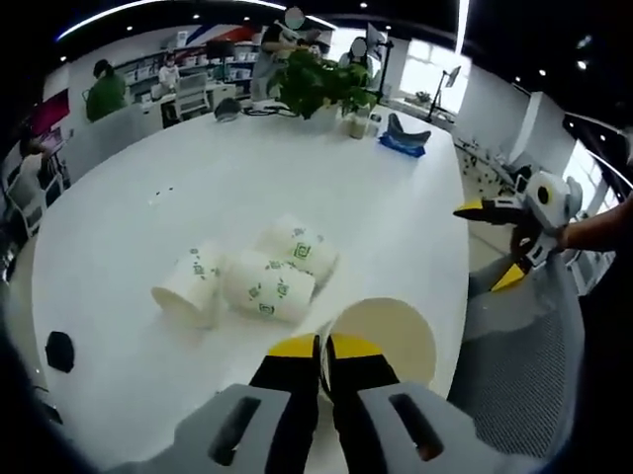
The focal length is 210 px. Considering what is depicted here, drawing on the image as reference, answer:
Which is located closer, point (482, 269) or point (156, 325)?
point (156, 325)

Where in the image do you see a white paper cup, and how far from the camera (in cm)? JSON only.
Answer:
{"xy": [389, 331], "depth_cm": 11.5}

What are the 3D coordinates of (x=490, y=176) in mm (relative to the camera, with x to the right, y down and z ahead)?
(3287, -1174, 2969)

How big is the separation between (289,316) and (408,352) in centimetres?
12.2

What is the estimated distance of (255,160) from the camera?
0.473 meters

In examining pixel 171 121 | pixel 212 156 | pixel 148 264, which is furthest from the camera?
pixel 171 121

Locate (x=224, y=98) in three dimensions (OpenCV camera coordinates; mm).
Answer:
(-1380, -1961, 2254)

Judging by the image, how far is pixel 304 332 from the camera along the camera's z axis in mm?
216

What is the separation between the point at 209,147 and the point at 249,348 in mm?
561

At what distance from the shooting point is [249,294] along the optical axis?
0.184 metres

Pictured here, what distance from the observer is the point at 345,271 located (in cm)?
28.2

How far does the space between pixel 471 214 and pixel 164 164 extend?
0.696 meters

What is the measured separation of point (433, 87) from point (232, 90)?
4.475m

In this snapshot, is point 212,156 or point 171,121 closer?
point 212,156

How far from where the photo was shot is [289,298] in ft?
0.614

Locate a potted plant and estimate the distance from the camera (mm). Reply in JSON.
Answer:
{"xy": [322, 83], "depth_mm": 521}

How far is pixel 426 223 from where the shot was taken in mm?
387

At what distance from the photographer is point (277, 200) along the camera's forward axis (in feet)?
1.212

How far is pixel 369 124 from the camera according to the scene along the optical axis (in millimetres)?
696
